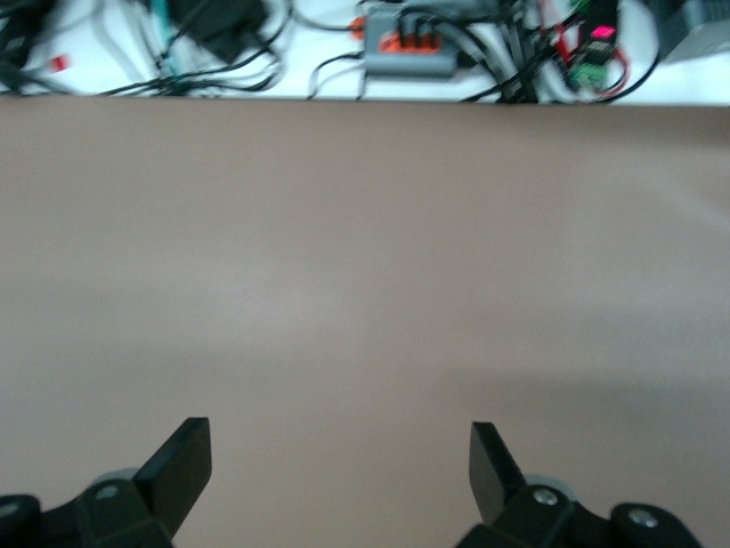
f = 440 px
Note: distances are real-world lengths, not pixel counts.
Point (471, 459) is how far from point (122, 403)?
44.0 cm
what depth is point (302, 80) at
47.9 cm
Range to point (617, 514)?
9.7 cm
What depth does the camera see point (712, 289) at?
40.5 cm
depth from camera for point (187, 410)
45.7 cm
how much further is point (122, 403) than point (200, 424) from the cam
32.3 cm
